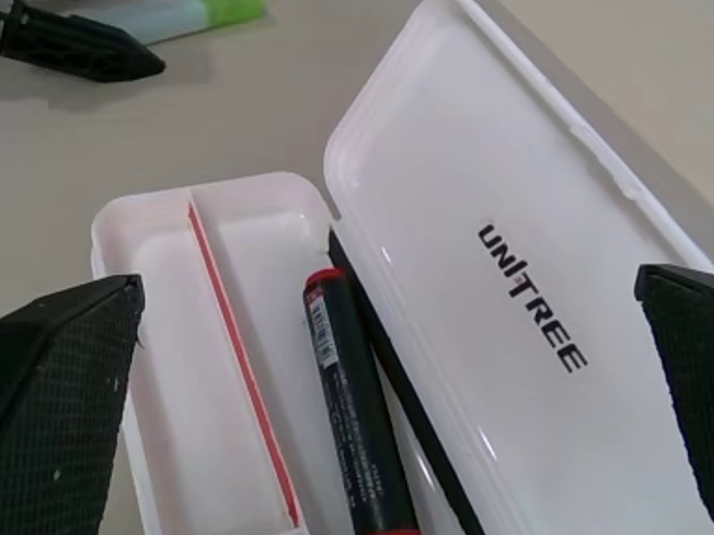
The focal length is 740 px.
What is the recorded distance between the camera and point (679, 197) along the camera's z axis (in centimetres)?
33.8

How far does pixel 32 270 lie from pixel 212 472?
107 millimetres

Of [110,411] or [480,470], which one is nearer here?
[110,411]

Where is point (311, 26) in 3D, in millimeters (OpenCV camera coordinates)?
(-25, -131, 392)

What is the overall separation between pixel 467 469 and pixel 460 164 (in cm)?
9.0

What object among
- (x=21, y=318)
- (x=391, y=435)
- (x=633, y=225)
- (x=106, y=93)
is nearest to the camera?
(x=21, y=318)

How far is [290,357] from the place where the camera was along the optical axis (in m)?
0.255

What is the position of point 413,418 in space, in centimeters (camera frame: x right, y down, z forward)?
(1.7, 4.6, 22.7)

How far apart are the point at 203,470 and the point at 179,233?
90 millimetres

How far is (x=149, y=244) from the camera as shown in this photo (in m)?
0.269

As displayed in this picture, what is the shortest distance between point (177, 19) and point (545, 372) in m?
0.270

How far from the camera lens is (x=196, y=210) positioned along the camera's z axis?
0.875ft

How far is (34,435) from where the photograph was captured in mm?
67

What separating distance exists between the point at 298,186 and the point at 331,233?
2.9 centimetres

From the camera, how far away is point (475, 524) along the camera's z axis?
205 mm

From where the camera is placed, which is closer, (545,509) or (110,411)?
(110,411)

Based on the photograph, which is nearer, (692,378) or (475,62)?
(692,378)

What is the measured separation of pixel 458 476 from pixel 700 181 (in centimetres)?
21.5

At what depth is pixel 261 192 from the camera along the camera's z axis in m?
0.280

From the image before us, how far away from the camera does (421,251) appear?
9.36 inches

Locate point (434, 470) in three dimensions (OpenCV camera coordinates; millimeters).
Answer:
(23, 60, 220)

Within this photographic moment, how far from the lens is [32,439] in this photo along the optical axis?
0.067 m

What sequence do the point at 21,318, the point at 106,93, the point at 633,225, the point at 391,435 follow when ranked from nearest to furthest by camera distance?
the point at 21,318 < the point at 633,225 < the point at 391,435 < the point at 106,93
